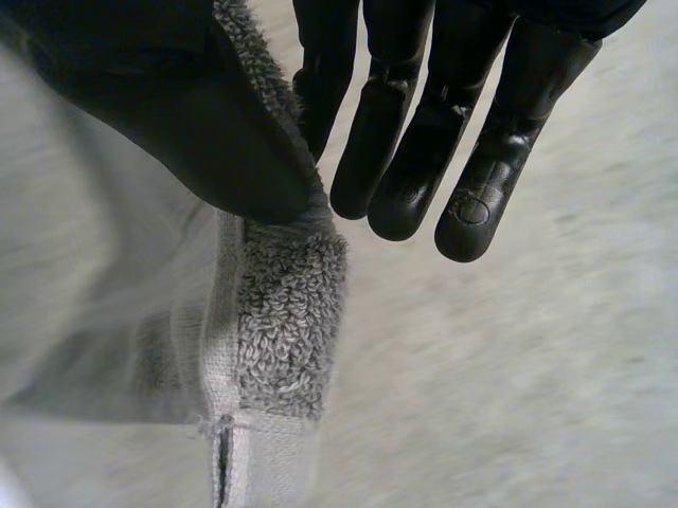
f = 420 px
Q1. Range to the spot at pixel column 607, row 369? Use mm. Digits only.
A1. 594

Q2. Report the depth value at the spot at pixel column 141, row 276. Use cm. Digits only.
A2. 55.0

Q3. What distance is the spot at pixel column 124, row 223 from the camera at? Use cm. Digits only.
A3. 55.3

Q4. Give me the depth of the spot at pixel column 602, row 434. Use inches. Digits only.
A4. 23.0

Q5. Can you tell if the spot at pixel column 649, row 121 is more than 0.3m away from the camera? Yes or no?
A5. Yes.

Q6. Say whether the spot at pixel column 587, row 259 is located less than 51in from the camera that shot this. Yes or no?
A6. Yes.

